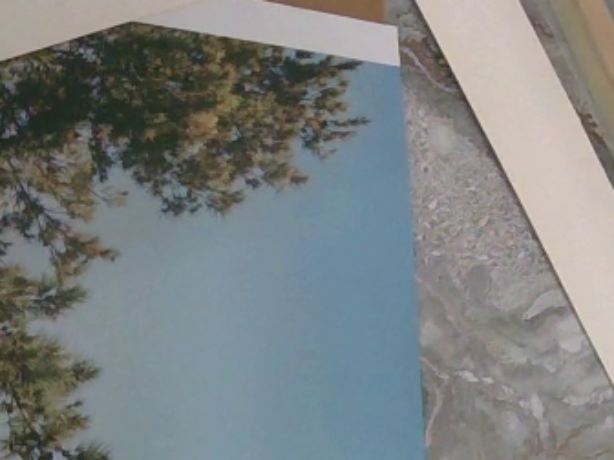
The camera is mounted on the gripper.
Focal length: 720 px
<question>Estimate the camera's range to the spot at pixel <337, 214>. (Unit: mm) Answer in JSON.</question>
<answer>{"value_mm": 242}</answer>
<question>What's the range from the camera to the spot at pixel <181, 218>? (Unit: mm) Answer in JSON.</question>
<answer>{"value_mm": 221}</answer>
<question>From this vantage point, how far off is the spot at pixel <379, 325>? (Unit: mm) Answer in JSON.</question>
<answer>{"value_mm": 239}</answer>
